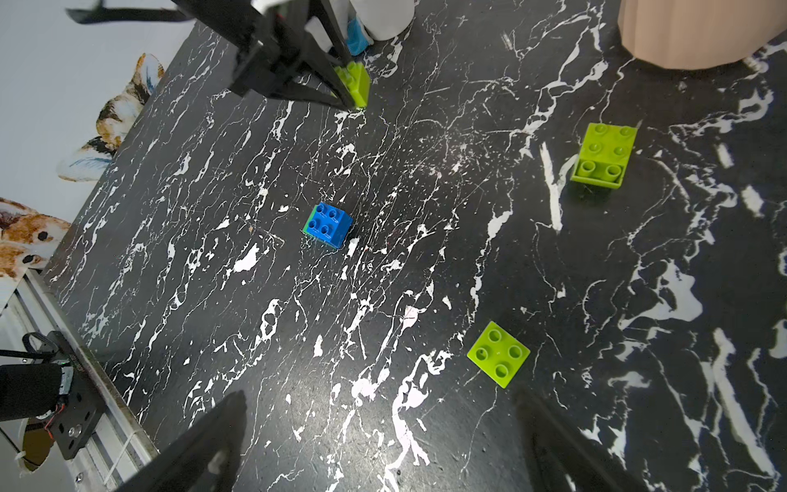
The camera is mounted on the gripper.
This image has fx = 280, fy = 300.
**Question:** Not the length, the width: how wide is the blue brick at pixel (329, 222)?
**Answer:** about 4.4 cm

**Question:** Say the depth of the square lime brick at pixel (498, 354).
**Answer:** about 20.0 cm

**Question:** At what distance from the camera does the blue brick at pixel (329, 222) appear?
**Answer:** about 28.4 cm

